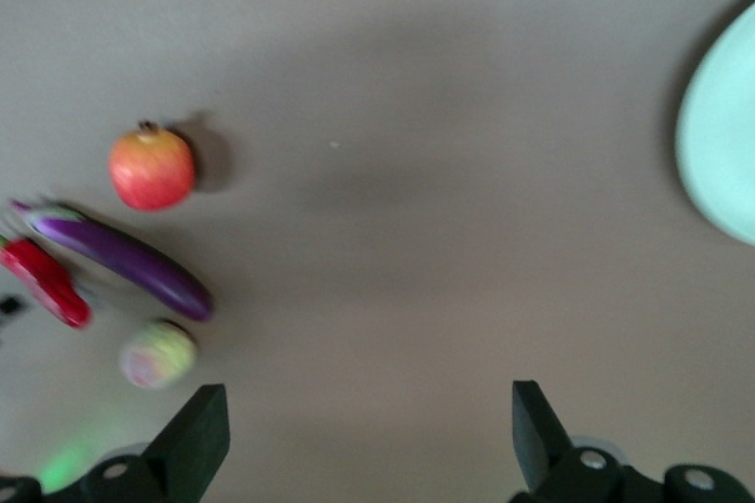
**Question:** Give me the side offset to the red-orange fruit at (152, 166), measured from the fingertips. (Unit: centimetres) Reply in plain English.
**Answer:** The lateral move that lines the hand up with the red-orange fruit at (152, 166) is 21.4 cm to the left.

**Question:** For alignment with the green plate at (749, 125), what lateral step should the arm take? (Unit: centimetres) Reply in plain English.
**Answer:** I need to move sideways to line up with the green plate at (749, 125), and the move is 27.7 cm to the right.

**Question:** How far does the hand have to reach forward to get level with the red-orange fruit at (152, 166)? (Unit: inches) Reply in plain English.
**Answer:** The approach-axis offset between the TCP and the red-orange fruit at (152, 166) is 11.2 in.

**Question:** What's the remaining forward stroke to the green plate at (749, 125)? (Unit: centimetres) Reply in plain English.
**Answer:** Depth-wise, along the approach, the green plate at (749, 125) lies in front of the fingers by 21.1 cm.

